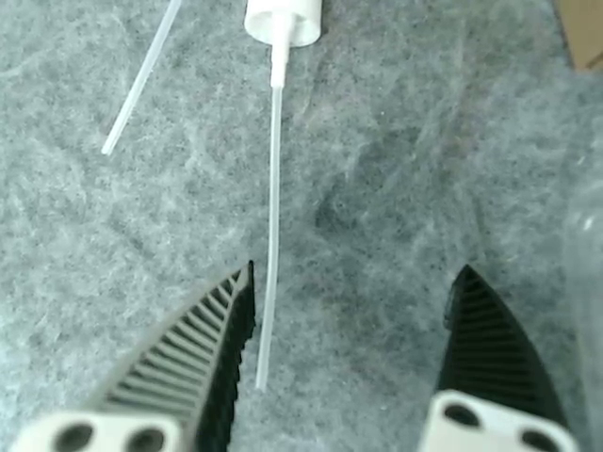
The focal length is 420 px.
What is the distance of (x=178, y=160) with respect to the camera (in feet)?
0.451

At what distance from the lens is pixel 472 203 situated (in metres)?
0.124

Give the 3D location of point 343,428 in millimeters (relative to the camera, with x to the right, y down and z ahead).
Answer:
(13, 61, 130)

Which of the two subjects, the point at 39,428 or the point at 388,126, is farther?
the point at 388,126

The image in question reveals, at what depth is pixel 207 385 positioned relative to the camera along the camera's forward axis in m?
0.082

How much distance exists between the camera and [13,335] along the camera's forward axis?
0.481 feet

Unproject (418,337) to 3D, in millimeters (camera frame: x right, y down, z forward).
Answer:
(35, 32, 126)

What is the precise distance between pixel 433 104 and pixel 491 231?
41 mm

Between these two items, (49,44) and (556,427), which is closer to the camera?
(556,427)

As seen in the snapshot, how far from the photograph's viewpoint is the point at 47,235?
0.474 ft

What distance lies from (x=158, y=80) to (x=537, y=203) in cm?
12.2

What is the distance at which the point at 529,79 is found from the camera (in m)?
0.122

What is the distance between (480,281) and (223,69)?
0.100 m

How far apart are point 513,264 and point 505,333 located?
0.034 meters

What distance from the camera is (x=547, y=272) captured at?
12.1 centimetres

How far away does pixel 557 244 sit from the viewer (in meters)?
0.121

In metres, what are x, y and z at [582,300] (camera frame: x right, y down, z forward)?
(0.079, 0.020, 0.119)

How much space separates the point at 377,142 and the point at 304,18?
0.132ft

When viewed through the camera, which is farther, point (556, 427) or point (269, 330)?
point (269, 330)

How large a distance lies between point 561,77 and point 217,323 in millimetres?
116

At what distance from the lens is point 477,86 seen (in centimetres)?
12.4
